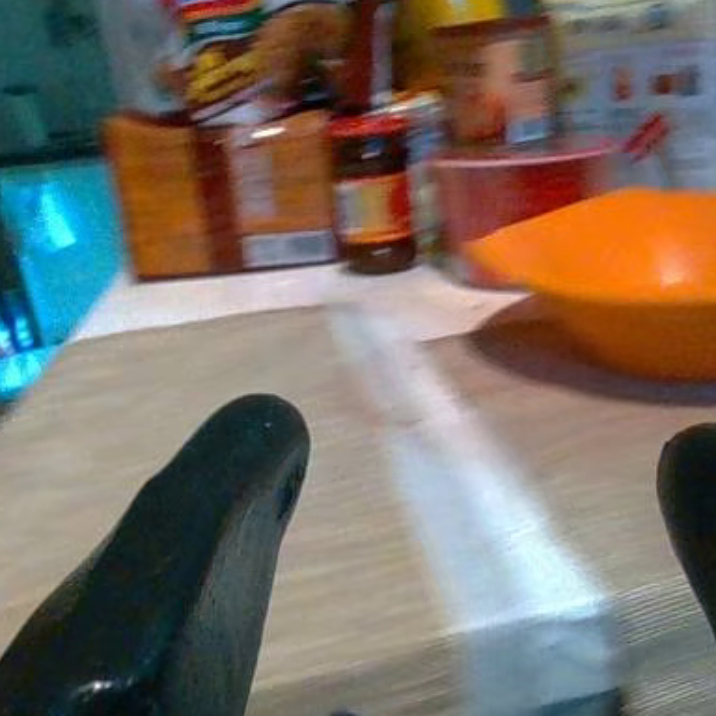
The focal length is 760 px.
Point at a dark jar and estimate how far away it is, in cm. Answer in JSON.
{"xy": [373, 222], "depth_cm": 53.3}
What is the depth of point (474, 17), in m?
0.549
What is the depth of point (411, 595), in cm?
21.7
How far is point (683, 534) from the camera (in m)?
0.099
